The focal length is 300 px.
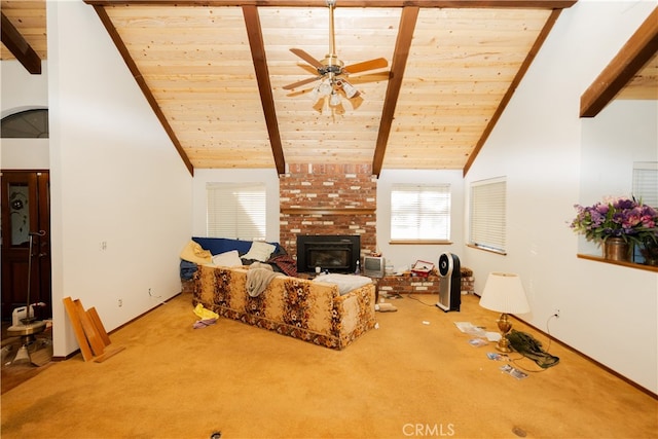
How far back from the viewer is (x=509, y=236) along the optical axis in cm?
459

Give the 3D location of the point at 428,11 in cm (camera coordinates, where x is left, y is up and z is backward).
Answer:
(-116, 243, -351)

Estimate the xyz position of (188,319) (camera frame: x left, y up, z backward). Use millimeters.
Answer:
(2004, -1424, -4277)

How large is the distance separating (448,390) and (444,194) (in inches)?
178

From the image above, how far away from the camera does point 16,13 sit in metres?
3.50

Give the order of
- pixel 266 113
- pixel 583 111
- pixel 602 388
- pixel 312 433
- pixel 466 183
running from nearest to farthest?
1. pixel 312 433
2. pixel 602 388
3. pixel 583 111
4. pixel 266 113
5. pixel 466 183

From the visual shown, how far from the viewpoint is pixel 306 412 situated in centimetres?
230

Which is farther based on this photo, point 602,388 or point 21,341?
point 21,341

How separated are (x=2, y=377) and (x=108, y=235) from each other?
5.26ft

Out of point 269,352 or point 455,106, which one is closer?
point 269,352

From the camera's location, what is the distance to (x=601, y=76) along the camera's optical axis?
9.72ft

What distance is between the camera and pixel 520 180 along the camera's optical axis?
4309 millimetres

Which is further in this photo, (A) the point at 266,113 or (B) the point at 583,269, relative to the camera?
(A) the point at 266,113

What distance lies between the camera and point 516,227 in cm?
441

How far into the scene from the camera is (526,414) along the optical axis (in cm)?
229

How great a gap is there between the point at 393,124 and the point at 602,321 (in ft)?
12.2

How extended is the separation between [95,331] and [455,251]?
608 centimetres

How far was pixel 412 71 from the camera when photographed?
163 inches

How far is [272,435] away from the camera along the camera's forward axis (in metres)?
2.07

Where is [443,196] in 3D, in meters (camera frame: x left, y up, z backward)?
(-2.45, 0.48, -6.39)

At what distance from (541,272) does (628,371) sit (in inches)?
52.0

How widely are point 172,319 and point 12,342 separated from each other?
63.9 inches

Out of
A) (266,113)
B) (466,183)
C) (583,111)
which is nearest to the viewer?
(583,111)
